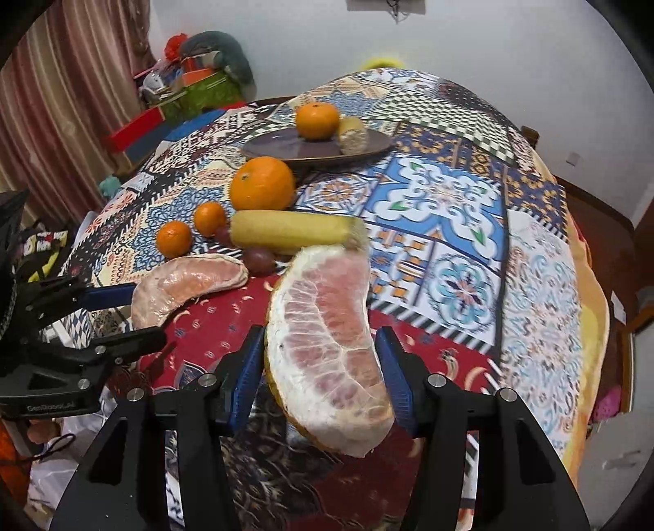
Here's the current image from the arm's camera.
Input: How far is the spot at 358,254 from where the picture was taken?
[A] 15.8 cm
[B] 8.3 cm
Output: A
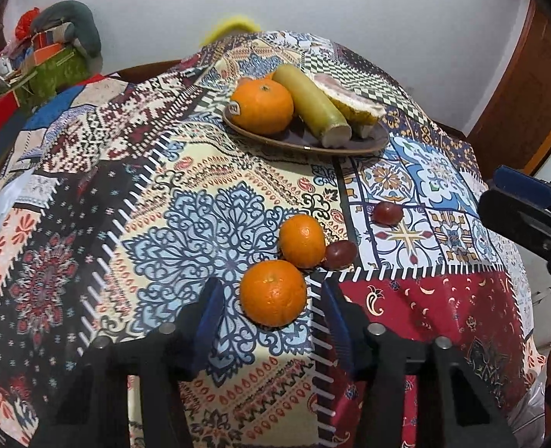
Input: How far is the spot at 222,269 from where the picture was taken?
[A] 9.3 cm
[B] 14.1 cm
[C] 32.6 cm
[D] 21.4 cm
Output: B
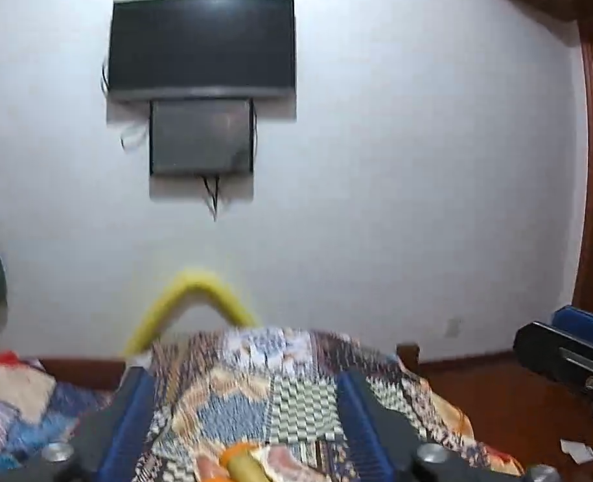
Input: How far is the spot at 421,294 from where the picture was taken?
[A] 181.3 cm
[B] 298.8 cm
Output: A
